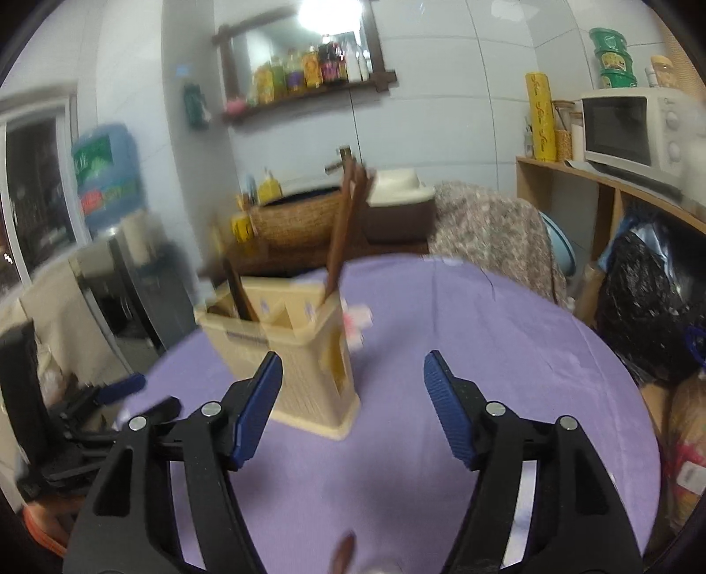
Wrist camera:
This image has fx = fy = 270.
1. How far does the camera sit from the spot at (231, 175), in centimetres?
Roughly 108.5 cm
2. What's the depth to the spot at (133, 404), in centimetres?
Roughly 31.3 cm
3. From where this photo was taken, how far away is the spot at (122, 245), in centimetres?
Roughly 64.6 cm
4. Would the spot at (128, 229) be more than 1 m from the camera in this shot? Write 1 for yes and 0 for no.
0
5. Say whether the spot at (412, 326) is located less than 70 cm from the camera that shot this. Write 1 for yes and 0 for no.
1
